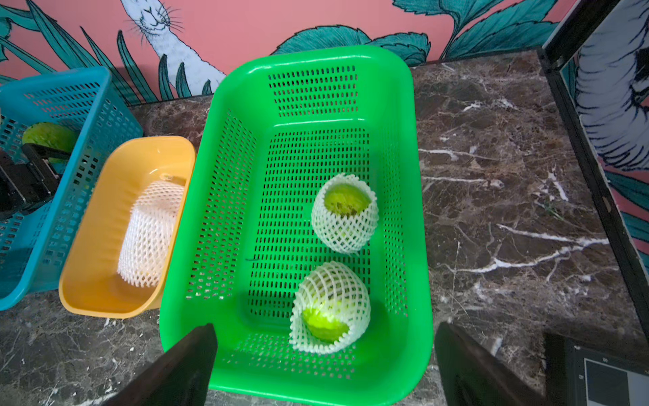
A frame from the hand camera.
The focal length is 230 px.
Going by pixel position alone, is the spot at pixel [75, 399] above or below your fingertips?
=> Below
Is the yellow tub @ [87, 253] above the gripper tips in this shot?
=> Yes
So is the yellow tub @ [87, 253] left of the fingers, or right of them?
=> Left
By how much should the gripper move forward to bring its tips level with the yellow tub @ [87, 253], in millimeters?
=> Approx. 205mm
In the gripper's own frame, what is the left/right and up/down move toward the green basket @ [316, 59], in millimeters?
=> Left by 10mm and up by 119mm
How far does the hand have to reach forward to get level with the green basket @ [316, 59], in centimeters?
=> Approx. 30.0cm
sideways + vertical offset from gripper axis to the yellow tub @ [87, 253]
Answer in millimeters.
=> Left by 345mm and down by 115mm
